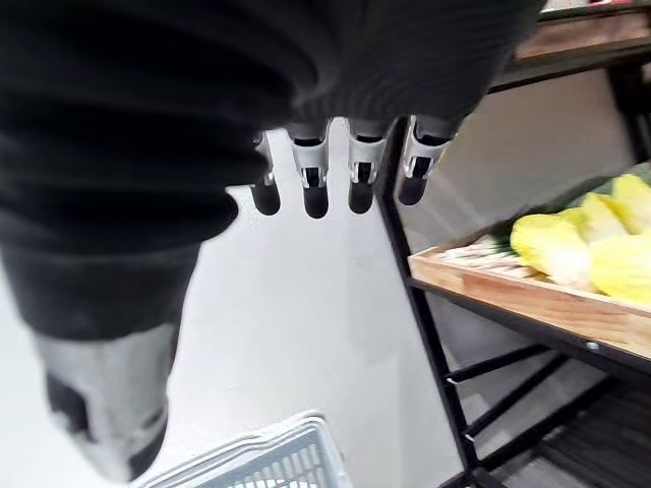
How far away from the viewer does the point at (323, 282) sit?
A. 20.7 centimeters
B. 66.2 centimeters
C. 37.0 centimeters
D. 118.2 centimeters
B. 66.2 centimeters

What's the depth to the point at (515, 41)?
A. 3.7 centimeters
B. 6.4 centimeters
B. 6.4 centimeters

camera to the point at (175, 328) distance pls
A. 2.1 centimeters
B. 5.1 centimeters
C. 3.3 centimeters
D. 7.8 centimeters
D. 7.8 centimeters

Distance of the point at (334, 313) relative to the point at (323, 282)?
A. 7.2 centimeters
B. 4.1 centimeters
A. 7.2 centimeters

